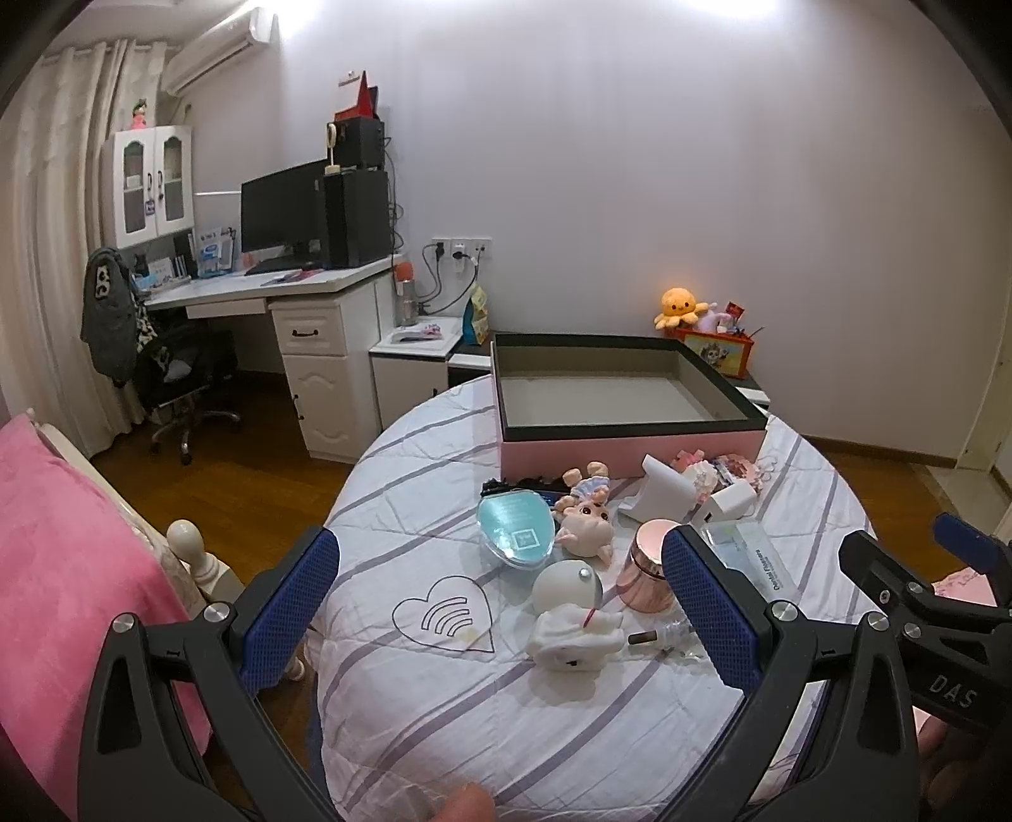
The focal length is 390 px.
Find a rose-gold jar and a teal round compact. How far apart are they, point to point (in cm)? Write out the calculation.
Rose-gold jar: pixel (641, 586), depth ≈ 22.4 cm
Teal round compact: pixel (518, 526), depth ≈ 26.2 cm
Gap in the image plane ≈ 8.6 cm
Depth gap = 26.2 - 22.4 = 3.8 cm
Total distance = √(gap in the image plane² + depth gap²) = √(8.6² + 3.8²) = 9.4 cm
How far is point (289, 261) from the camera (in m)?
1.431
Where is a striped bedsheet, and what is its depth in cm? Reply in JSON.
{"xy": [416, 720], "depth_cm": 16.6}
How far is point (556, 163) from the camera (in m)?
1.235
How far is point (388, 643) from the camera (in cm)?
20.9
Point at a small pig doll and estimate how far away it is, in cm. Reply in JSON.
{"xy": [585, 535], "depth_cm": 26.3}
